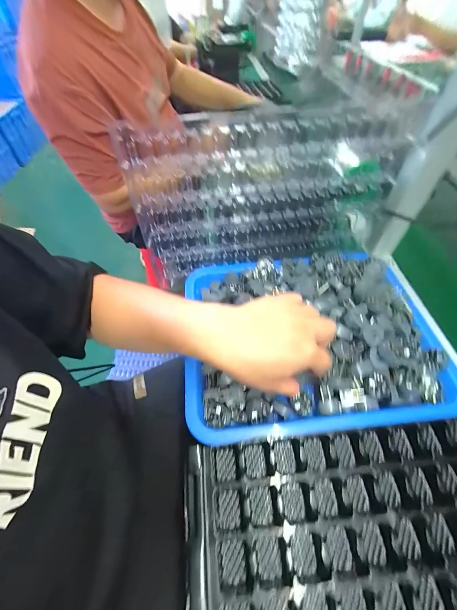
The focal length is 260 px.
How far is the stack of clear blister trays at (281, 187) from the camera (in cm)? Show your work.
Edges: (122, 172), (414, 139)
Physical size ≈ 43.0 cm
Size in the image = √((414 − 122)² + (172 − 139)²) = 294 px
Distance from the camera = focal length × physical size / size in the image = 260 × 43.0 / 294 = 38.0 cm
